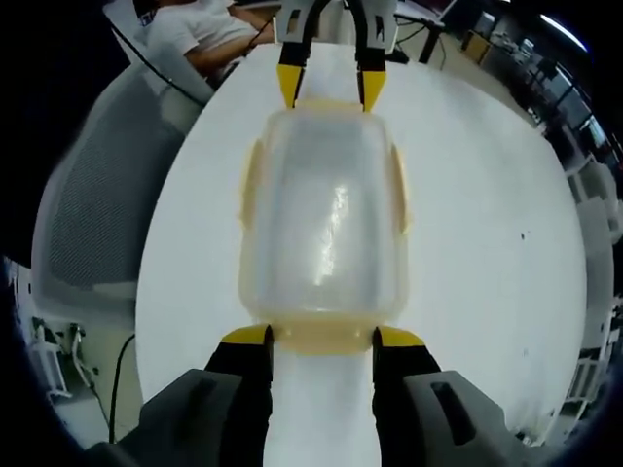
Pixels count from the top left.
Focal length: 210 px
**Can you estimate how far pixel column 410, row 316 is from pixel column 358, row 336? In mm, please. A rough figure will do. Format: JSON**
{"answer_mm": 112}

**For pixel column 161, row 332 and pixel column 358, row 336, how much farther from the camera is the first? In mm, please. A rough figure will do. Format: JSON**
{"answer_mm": 63}

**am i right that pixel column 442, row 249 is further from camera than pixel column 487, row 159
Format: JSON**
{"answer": false}

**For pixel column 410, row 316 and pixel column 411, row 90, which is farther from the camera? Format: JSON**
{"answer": "pixel column 411, row 90"}

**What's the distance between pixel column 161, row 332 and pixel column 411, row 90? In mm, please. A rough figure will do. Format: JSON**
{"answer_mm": 569}

